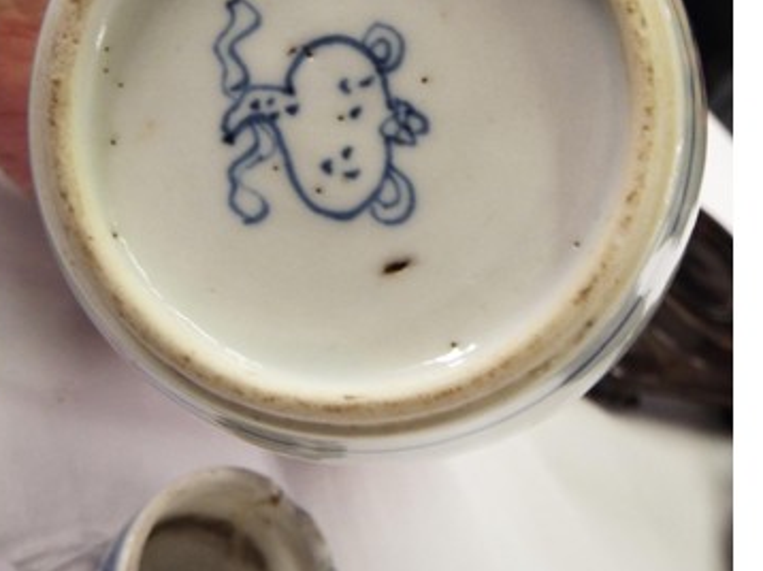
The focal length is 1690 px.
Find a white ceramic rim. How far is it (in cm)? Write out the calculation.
Pixel: (644, 188)
Opposite edges: (43, 28), (689, 233)
Apparent size = sqrt((689 - 43)^2 + (233 - 28)^2) = 678 px
Actual size: about 13.0 cm
Depth = focal length * actual size / apparent size = 1690 * 13.0 / 678 = 32.4 cm
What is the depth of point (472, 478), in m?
0.42
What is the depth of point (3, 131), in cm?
40.3
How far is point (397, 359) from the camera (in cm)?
32.7
